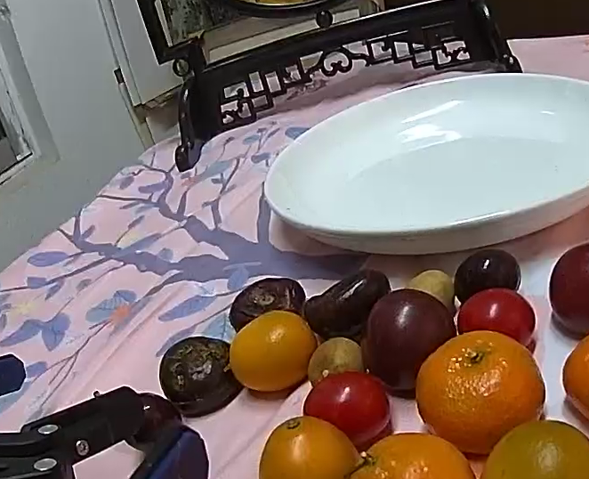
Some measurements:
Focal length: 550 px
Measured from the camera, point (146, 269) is 0.416 metres away.
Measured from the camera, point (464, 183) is 0.344 metres away.
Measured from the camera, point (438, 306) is 0.208 metres away.
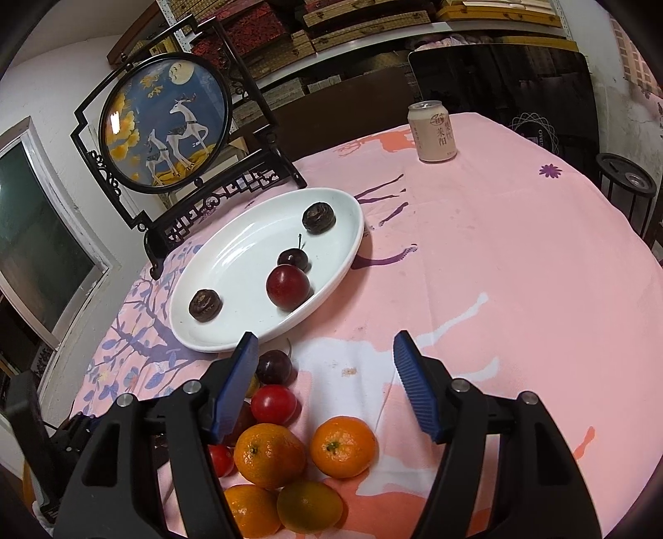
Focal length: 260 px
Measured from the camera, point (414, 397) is 0.087 metres away.
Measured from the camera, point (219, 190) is 0.498 metres away.
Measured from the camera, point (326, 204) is 0.303 metres away.
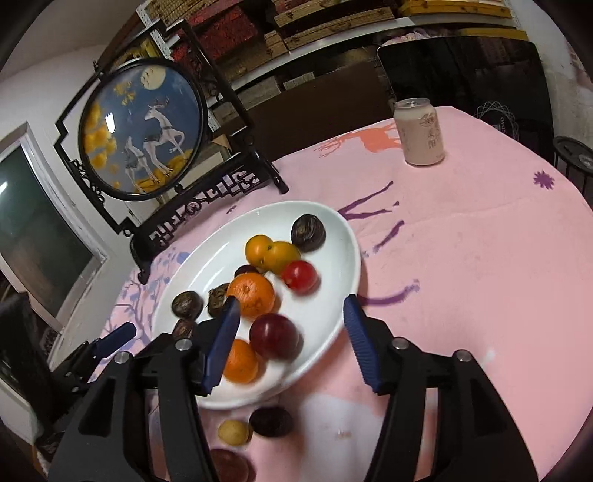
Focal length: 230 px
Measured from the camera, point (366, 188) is 0.294 metres away.
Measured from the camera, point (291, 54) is 0.777 metres away.
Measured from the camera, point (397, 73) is 0.690 metres away.
